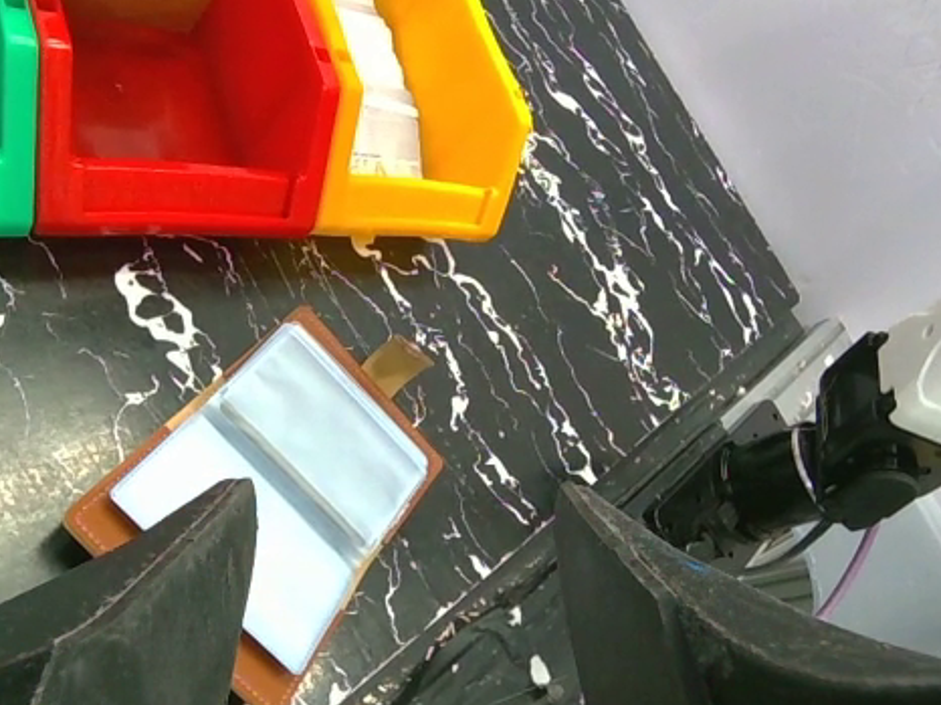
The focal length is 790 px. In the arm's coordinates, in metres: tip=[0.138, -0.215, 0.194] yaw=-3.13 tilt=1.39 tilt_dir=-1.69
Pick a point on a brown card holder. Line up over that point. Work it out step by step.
Brown card holder: pixel (263, 683)
Spot straight below the gripper: (110, 645)
Gap right in the picture ≈ 0.048 m
Gap up in the picture ≈ -0.012 m
Picture right, in the arm's axes = (cos(yaw), sin(yaw)) = (cos(-3.13), sin(-3.13)) = (-1.000, -0.012)
Picture up, in the arm's axes = (-sin(yaw), cos(yaw)) = (0.012, -1.000)
Move = gap right × picture right + gap up × picture up = 0.048 × (-1.000, -0.012) + (-0.012) × (0.012, -1.000) = (-0.048, 0.011) m
Goal = tip + move = (0.138, -0.215) + (-0.048, 0.011) = (0.090, -0.204) m
Distance to move = √((-0.048)² + 0.011²) = 0.049 m
Lined up before the move (within 0.02 m)? 0.049 ≥ 0.02, so no
